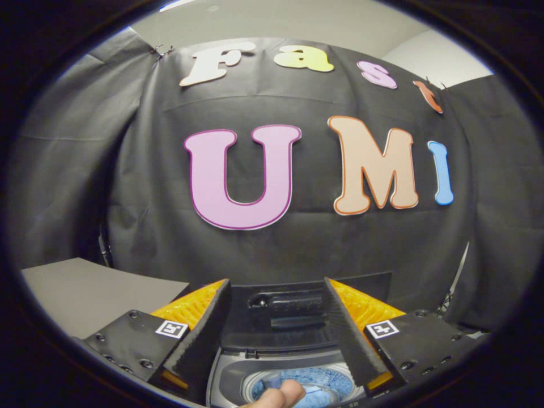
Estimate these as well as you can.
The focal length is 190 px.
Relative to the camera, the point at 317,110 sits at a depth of 45.0 cm.
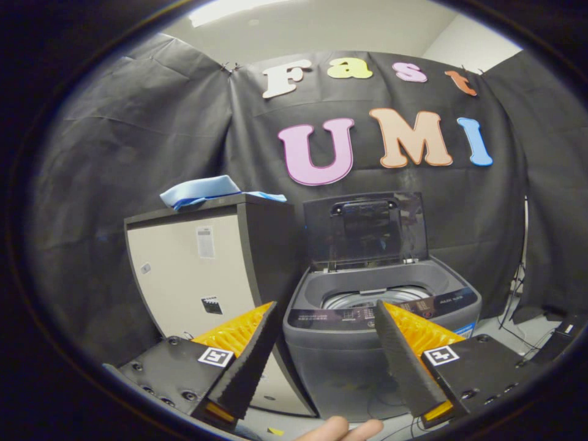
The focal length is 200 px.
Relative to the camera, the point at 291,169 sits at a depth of 77.2 cm.
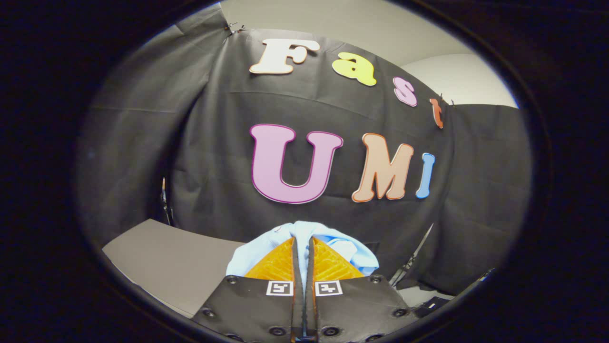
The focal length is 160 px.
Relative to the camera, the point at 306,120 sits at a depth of 50.1 cm.
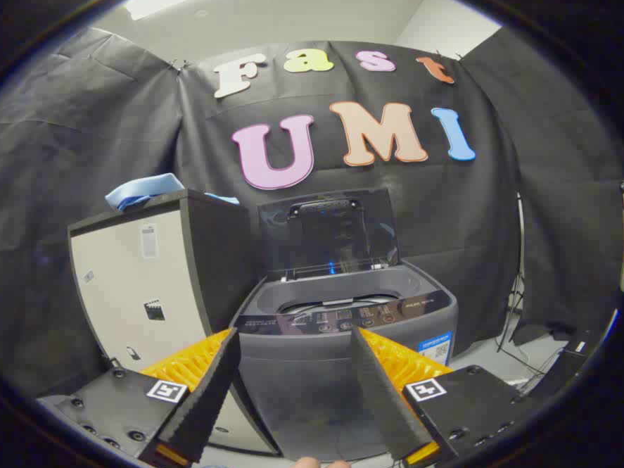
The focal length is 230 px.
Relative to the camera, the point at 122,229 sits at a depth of 28.9 cm.
